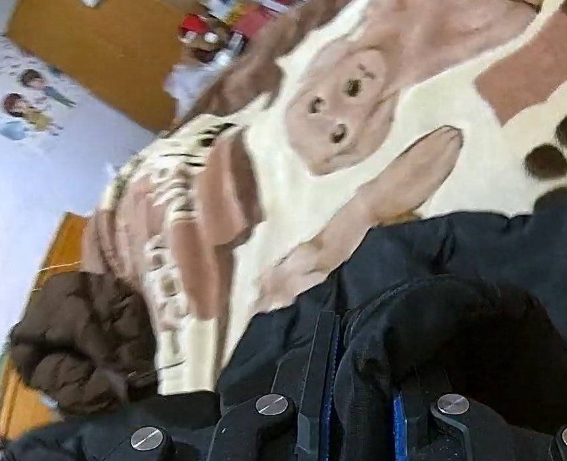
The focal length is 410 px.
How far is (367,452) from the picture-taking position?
0.243 ft

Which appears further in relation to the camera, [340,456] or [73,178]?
[73,178]

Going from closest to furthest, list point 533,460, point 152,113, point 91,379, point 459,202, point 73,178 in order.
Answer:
point 533,460, point 459,202, point 91,379, point 73,178, point 152,113

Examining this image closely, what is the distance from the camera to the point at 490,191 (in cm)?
36.1

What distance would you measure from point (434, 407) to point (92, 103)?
289.6 cm

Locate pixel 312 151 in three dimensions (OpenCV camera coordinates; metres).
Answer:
(0.048, -0.135, 0.684)

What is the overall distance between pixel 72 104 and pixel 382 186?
250.3 centimetres

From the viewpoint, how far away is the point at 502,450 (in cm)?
5.8

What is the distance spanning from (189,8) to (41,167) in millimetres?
1302

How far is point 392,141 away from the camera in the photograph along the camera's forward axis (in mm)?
536

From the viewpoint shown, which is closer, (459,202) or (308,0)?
(459,202)

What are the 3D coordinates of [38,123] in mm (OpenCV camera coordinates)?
(-1513, -617, 2072)

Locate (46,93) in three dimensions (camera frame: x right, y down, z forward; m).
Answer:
(-1.593, -0.861, 2.222)

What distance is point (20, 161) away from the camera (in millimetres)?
1874

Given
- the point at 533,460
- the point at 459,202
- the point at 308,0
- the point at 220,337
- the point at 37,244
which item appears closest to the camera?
the point at 533,460

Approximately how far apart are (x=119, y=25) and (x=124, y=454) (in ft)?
8.721

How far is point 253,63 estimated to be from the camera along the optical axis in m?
1.177

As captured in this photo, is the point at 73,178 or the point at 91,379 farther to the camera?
the point at 73,178

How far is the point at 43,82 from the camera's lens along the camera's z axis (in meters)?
2.241

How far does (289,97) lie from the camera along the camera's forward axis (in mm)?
762

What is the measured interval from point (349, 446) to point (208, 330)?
73.8cm

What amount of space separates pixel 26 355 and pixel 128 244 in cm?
45.2

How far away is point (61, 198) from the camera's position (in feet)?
6.418
